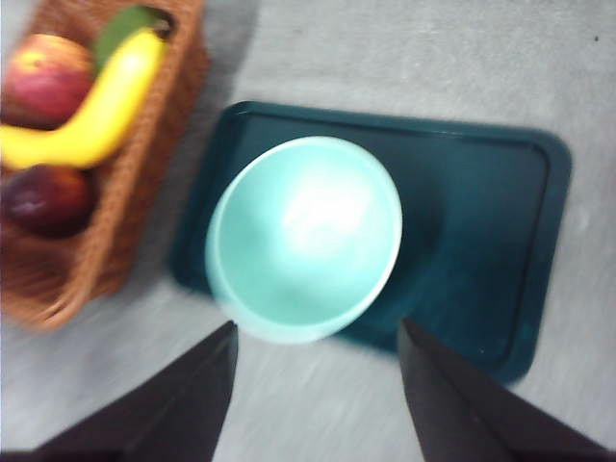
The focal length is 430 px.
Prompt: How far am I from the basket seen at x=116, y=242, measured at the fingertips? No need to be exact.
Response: 258 mm.

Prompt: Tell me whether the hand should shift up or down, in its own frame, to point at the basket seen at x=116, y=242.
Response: Down.

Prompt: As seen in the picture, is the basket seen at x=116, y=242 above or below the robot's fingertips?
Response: Above.

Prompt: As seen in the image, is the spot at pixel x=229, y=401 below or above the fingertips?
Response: Below.

